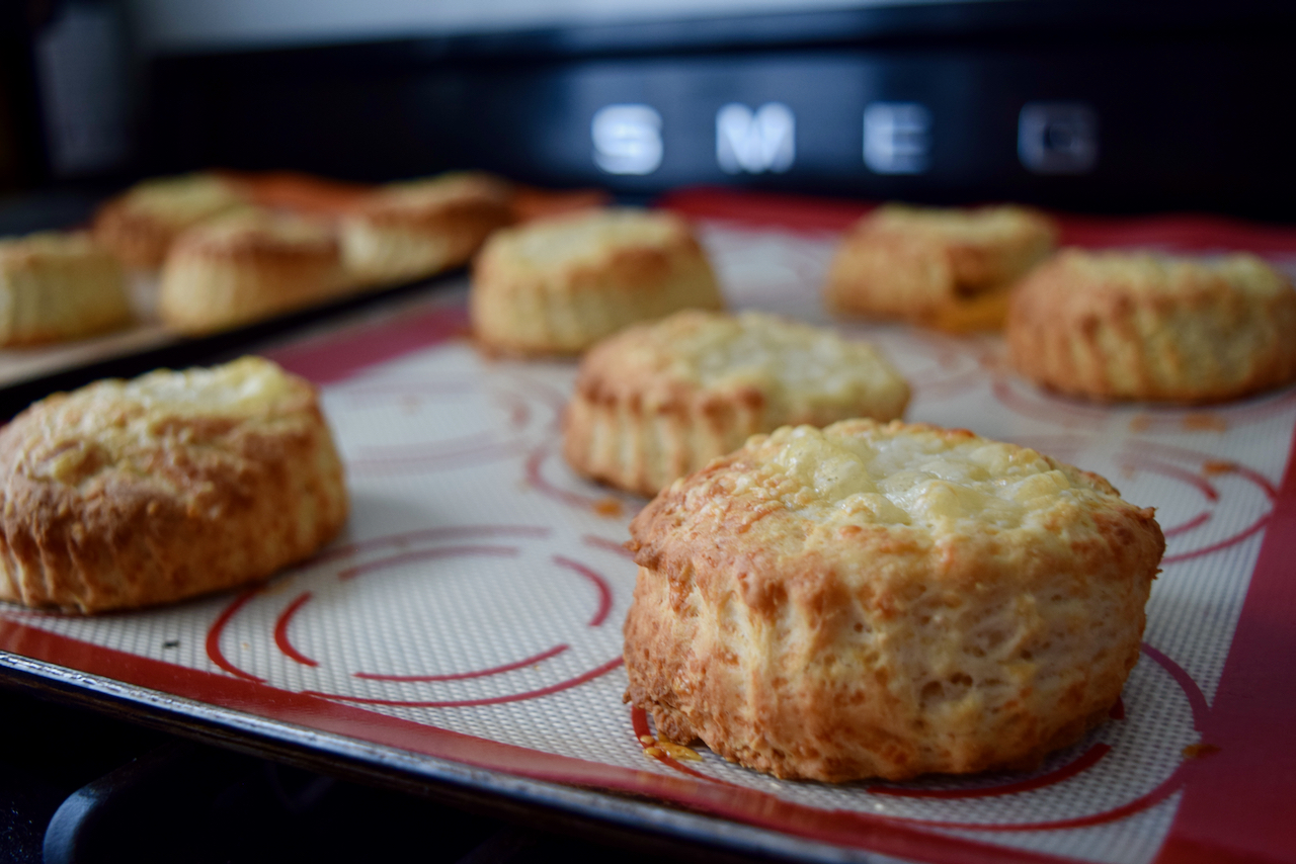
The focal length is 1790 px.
Longest side of the golden brown scone at pixel column 885, row 603 — how long? (Unit: millimetres) Answer: 67 millimeters end to end.
Depth reading at the golden brown scone at pixel column 885, row 603? (Unit: millimetres) Answer: 223 millimeters or so.
